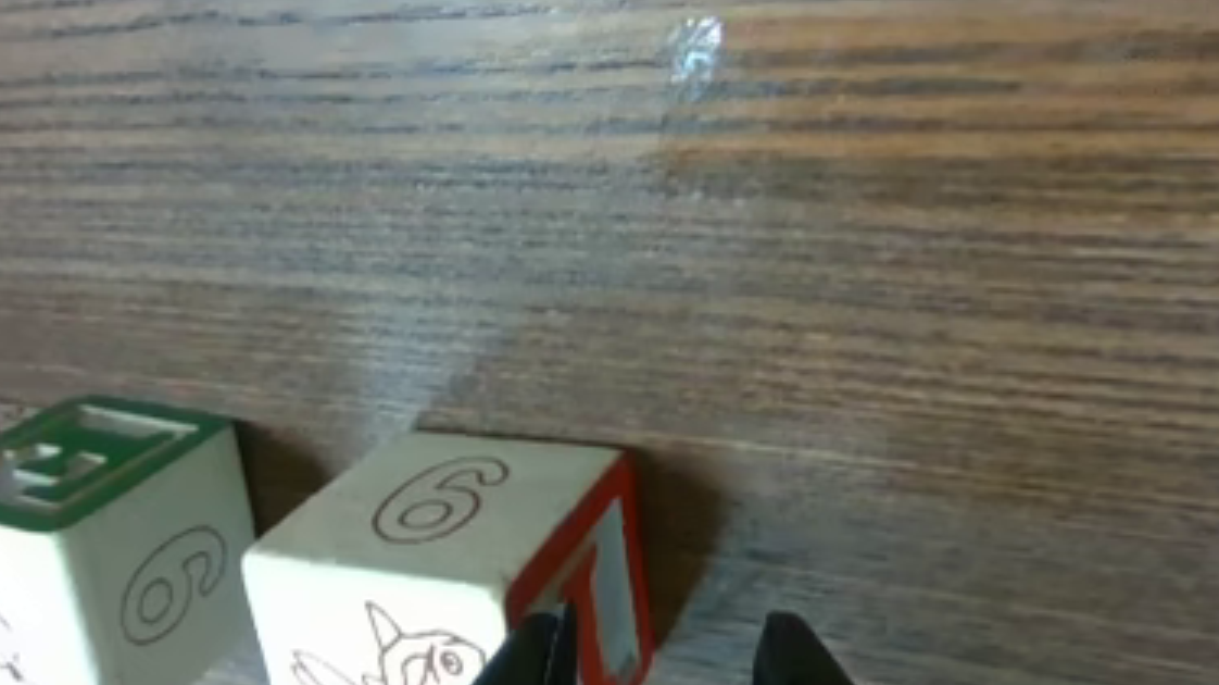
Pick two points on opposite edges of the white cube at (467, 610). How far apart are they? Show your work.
Real size ≈ 4.0 cm
Endpoints: (260, 630), (643, 594)
Size in the image = √((643 − 260)² + (630 − 594)²) = 385 px
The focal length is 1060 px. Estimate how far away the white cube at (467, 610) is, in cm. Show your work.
Distance from the camera = focal length × real size / size in the image = 1060 × 4.0 / 385 = 11.0 cm
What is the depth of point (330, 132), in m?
0.120
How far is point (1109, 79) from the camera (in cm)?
9.0
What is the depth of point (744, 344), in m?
0.110
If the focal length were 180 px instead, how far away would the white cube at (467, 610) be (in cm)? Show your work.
Distance from the camera = focal length × real size / size in the image = 180 × 4.0 / 385 = 1.9 cm
